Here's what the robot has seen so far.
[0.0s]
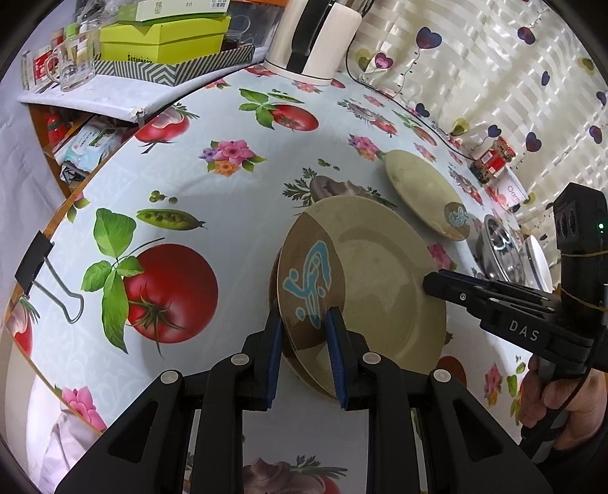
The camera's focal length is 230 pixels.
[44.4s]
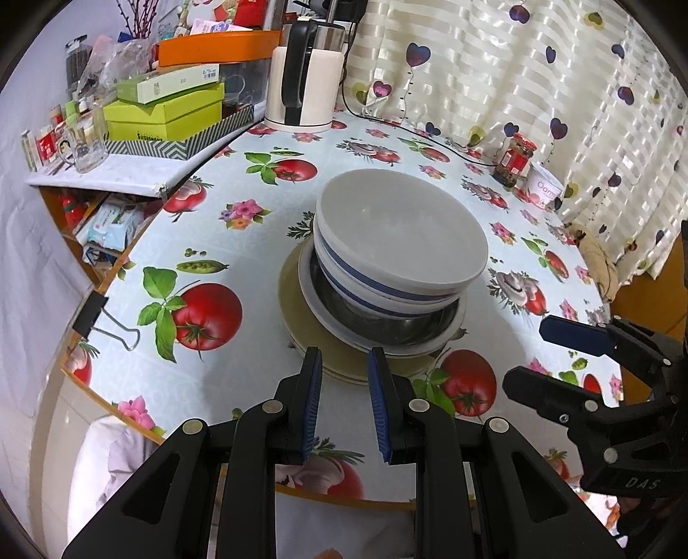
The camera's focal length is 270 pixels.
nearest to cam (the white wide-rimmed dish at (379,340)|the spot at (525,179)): The white wide-rimmed dish at (379,340)
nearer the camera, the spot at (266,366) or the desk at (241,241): The spot at (266,366)
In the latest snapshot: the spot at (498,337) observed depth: 25 centimeters
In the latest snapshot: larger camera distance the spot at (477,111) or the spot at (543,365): The spot at (477,111)
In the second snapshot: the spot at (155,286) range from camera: 21 centimeters
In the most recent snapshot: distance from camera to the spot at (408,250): 14 centimeters
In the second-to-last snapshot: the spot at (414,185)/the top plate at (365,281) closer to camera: The top plate at (365,281)
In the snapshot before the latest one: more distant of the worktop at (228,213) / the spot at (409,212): The spot at (409,212)
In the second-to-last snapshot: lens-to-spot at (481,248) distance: 26 centimeters
